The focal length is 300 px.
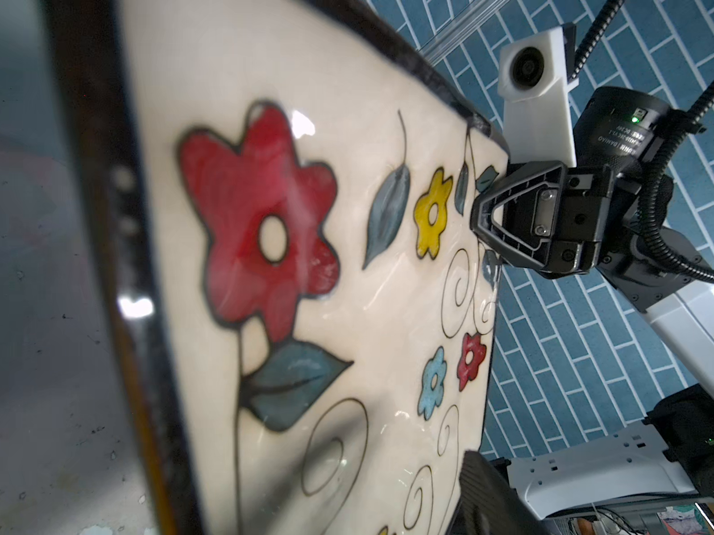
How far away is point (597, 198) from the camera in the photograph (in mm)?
171

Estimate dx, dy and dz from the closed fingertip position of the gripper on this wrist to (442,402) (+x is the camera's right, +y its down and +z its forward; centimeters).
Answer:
(4.2, 0.8, 6.0)

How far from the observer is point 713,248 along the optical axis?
0.52 metres

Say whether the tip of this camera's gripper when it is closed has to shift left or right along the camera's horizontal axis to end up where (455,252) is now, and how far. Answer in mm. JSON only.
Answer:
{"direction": "right", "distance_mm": 43}

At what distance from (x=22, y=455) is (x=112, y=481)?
0.167 feet

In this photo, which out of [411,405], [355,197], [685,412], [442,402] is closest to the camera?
[355,197]

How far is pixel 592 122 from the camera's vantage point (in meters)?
0.23

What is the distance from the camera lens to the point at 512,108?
0.608ft

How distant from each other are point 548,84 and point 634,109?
0.310ft

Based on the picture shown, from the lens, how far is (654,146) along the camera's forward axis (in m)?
0.21

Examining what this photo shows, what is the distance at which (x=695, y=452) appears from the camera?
0.29 metres

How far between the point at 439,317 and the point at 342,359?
67 mm

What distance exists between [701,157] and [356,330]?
782 millimetres

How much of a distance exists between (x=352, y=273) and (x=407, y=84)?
0.05 metres

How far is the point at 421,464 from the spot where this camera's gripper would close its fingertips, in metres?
0.07

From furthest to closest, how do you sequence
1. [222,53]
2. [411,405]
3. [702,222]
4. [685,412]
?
[702,222], [685,412], [411,405], [222,53]

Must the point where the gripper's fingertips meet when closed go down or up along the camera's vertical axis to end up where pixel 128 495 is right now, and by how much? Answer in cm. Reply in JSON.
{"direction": "down", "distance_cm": 9.0}

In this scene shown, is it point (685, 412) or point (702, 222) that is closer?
point (685, 412)

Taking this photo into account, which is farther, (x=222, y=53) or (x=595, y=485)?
(x=595, y=485)

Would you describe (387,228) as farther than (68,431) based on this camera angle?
No

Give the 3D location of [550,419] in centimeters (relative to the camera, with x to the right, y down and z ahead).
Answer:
(45.8, 33.6, 66.6)

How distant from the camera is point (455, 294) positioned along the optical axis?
0.478 ft

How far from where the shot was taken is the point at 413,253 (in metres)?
0.10

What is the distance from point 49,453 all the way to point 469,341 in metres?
0.27

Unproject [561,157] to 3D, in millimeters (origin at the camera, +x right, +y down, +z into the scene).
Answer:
(121, -60, 178)

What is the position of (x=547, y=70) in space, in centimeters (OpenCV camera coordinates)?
(10.5, -10.0, 16.9)

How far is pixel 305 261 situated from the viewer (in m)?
0.07
